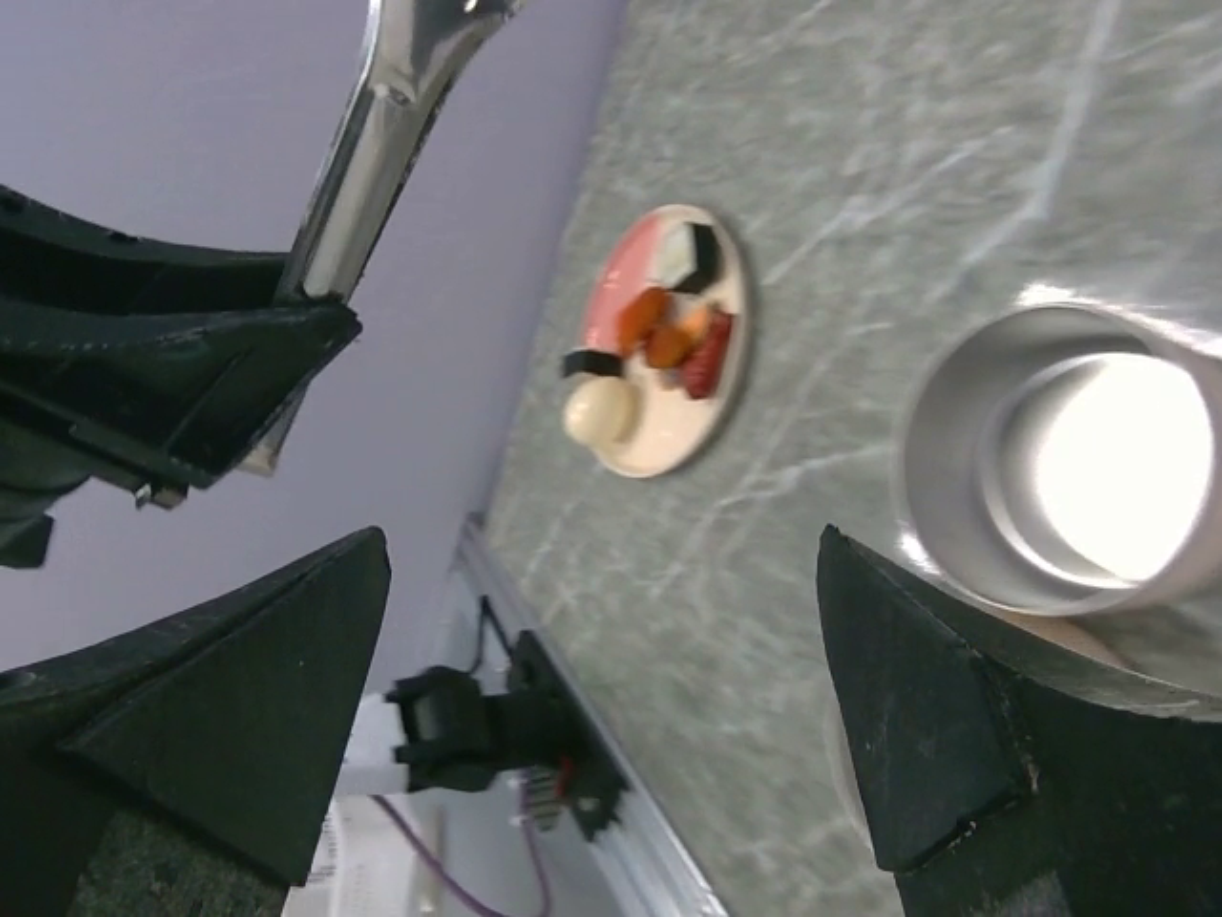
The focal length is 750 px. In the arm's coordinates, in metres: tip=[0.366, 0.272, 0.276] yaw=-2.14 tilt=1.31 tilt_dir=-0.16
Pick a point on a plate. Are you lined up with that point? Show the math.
Plate: at (673, 428)
Going straight down, the gripper lands at: (1174, 582)
Gap right in the image: about -0.303 m
Gap up in the image: about 0.122 m
Image right, in the arm's axes = (cos(yaw), sin(yaw)) = (cos(-2.14), sin(-2.14)) = (-0.539, -0.842)
Image up, in the arm's axes = (-sin(yaw), cos(yaw)) = (0.842, -0.539)
Move = gap right * image right + gap up * image up = -0.303 * (-0.539, -0.842) + 0.122 * (0.842, -0.539) = (0.266, 0.189) m
Target = tip + move = (0.366, 0.272) + (0.266, 0.189) = (0.632, 0.461) m
Length of the move = sqrt(0.266^2 + 0.189^2) = 0.326 m
Lined up (within 0.02 m)? 0.326 >= 0.02, so no
